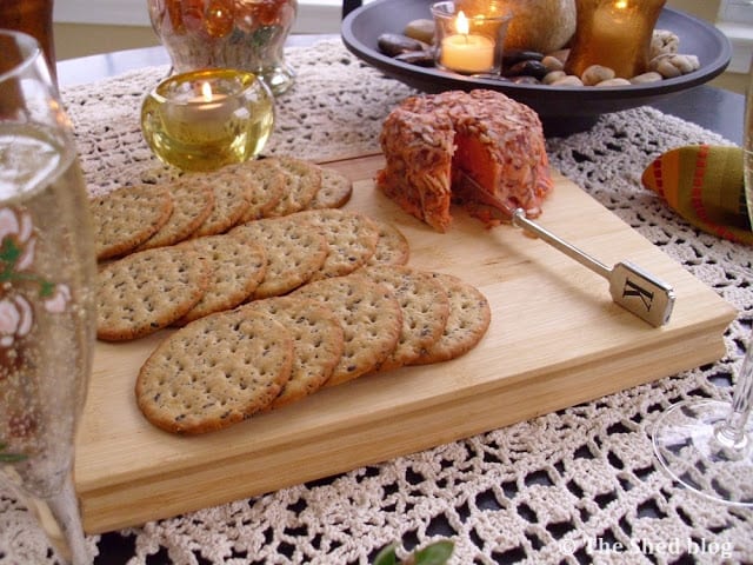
closest to cam between point 621,378 and the glass candle holder at 208,119?
Point 621,378
Depth of the cheese spreader at 619,276 from the viewer?
57.9 centimetres
Say the depth of the round cracker at 215,372.
51.9 centimetres
From the camera's point of view, which is nearer: the bamboo serving board at 428,400 or point 421,231?
The bamboo serving board at 428,400
